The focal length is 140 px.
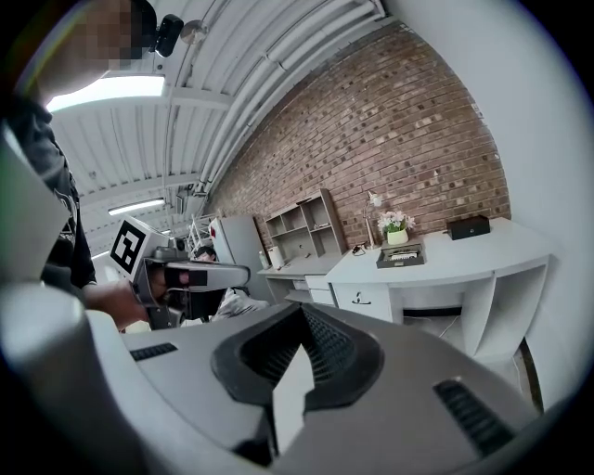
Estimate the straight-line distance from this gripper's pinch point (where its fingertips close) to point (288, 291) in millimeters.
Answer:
1753

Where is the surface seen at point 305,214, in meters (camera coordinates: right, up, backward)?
(0.047, 0.208, -1.352)

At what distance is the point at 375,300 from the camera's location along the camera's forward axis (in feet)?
2.19

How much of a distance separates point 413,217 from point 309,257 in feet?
3.38

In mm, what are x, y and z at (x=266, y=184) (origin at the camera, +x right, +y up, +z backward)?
(-452, 690, -1770)

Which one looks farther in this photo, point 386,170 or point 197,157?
point 197,157

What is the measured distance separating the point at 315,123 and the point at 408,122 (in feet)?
2.66

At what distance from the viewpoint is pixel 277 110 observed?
1.32m

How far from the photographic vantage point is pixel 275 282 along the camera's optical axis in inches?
63.89

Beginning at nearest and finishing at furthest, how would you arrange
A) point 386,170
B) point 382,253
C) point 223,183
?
point 382,253 → point 386,170 → point 223,183

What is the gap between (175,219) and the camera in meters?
3.65

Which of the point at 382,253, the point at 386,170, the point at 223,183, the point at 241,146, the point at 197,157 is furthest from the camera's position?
the point at 223,183

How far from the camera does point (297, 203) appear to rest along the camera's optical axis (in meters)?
1.30

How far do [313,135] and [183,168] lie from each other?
107.46 inches

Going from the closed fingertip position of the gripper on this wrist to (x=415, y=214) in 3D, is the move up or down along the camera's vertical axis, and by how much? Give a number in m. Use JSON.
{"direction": "up", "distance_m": 0.210}

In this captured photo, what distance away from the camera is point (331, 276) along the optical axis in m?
0.81

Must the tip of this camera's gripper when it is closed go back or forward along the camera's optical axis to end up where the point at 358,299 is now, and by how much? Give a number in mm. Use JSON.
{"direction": "forward", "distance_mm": 617}

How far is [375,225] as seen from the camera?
1.08 metres

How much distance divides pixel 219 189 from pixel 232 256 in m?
1.94

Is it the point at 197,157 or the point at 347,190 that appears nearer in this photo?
the point at 347,190

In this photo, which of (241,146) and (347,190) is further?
(241,146)

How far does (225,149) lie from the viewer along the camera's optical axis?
176.9 centimetres

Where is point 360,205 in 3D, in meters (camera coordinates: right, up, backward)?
(0.500, 0.257, -1.112)

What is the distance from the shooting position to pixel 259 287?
1.90m

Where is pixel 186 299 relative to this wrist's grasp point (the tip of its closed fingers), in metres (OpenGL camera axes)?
(-0.158, -0.038, -0.052)

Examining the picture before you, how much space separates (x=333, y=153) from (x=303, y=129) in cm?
44.7

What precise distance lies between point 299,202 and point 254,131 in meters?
1.36
